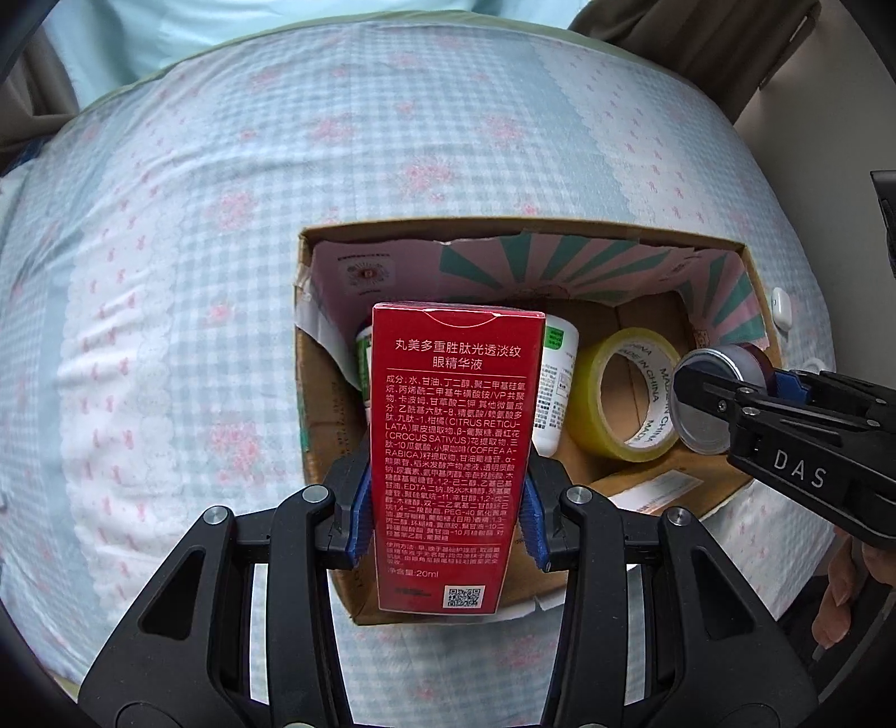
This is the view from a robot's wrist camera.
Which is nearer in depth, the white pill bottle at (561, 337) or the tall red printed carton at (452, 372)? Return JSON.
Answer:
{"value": "tall red printed carton"}
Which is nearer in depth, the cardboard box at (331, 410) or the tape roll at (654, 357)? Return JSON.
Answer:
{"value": "cardboard box"}
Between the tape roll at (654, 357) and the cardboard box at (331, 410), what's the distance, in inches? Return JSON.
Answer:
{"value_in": 8.9}
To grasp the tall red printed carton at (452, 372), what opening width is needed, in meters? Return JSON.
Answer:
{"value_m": 0.041}
